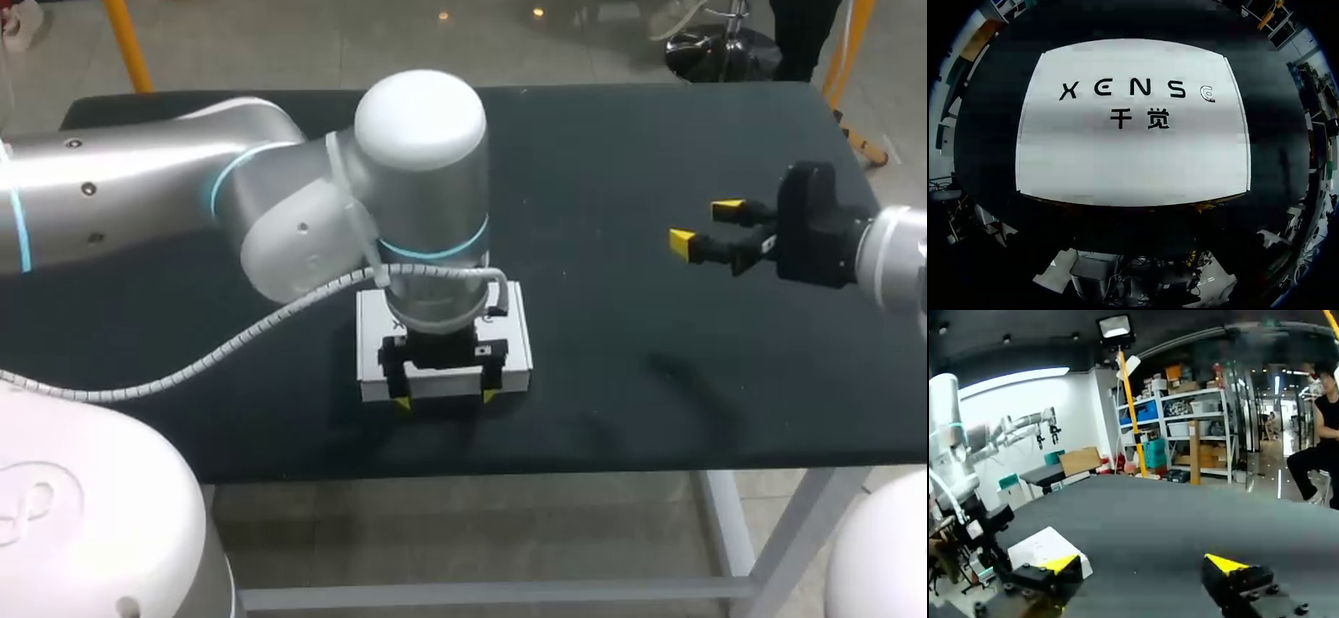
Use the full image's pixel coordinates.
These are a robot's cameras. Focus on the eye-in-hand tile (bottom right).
<question>Find how much deeper the surface at <1176, 428> is than the box @ <1040, 544> in this image. [m] Just the number.</question>
<answer>2.56</answer>
<question>depth check: the surface at <1006, 560> vs the surface at <1185, 415>, which is farther</question>
<answer>surface at <1185, 415></answer>
<question>Find the distance between the surface at <1076, 500> and the camera. [m] Just the number.</question>
<answer>0.71</answer>
<question>I'd like to know which is nearer the camera: the surface at <1180, 594> or the surface at <1090, 415>.</question>
<answer>surface at <1180, 594></answer>
<question>Given 7.2 m, is the surface at <1186, 458> nearer the camera than that?</question>
<answer>yes</answer>
